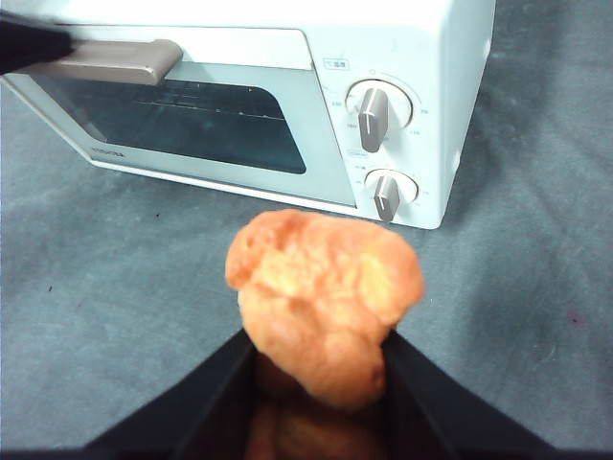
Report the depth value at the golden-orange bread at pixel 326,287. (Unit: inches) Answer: Looks like 3.9 in.
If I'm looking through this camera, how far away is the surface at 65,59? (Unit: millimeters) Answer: 263 mm.
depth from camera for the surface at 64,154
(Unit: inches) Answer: The depth is 20.7 in.
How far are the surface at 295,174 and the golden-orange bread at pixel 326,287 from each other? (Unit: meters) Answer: Approximately 0.244 m.
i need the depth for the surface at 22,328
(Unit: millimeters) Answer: Somewhere near 408 mm.
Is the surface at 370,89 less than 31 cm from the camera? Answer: Yep.
